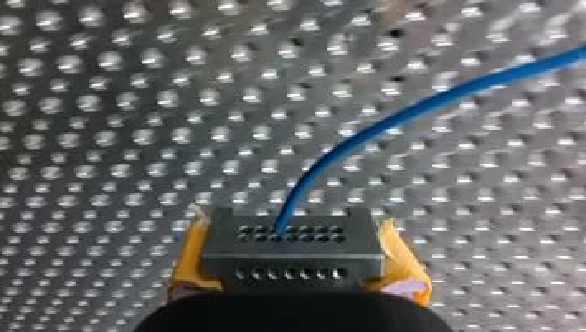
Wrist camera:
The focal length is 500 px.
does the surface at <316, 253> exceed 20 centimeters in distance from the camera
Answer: no
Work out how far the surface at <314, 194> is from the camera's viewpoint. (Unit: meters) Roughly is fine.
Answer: approximately 0.25 meters
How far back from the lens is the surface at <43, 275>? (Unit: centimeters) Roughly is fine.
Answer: approximately 32 centimeters
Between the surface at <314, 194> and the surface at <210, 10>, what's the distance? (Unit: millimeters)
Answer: approximately 102 millimeters
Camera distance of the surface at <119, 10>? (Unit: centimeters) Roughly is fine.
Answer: approximately 20 centimeters
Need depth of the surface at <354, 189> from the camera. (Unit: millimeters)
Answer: approximately 244 millimeters
